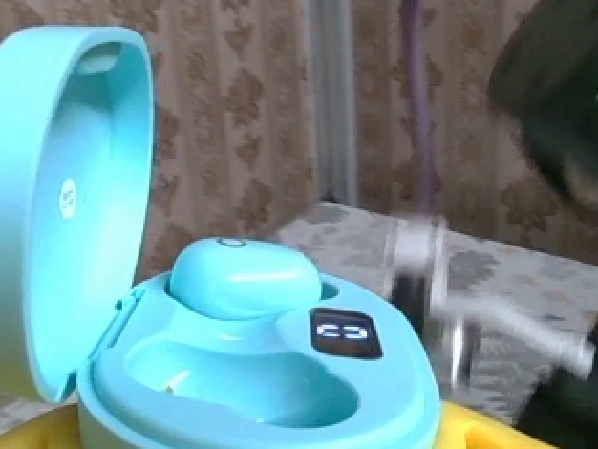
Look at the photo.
- If you measured the earbud with a tape, what would you get along its longest side? Use m. Leave out the unit.
= 0.020
- Please compare the lid and the earbud and say which is nearer to the camera.
= lid
- So how far away from us is the charging case in this picture? Use m. Leave out the unit.
= 0.084
